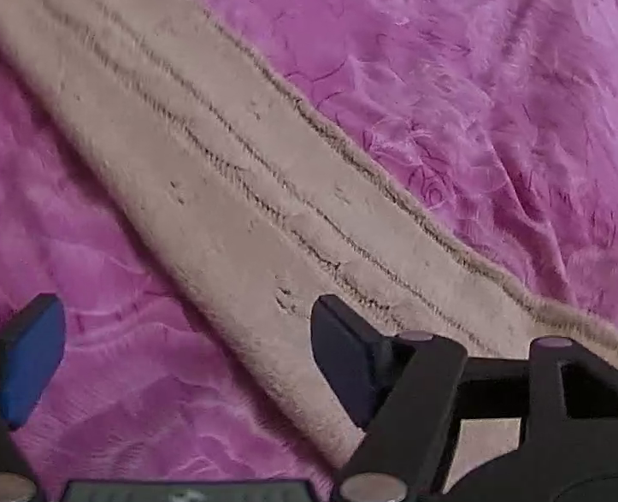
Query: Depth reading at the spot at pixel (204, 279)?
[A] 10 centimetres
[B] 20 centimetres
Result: [B]
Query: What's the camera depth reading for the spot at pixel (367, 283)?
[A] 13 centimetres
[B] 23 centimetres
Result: [B]
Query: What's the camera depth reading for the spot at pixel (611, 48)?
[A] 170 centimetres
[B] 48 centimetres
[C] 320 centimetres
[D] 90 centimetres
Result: [B]
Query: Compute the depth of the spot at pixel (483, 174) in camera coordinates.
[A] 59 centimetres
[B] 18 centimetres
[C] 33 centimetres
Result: [C]
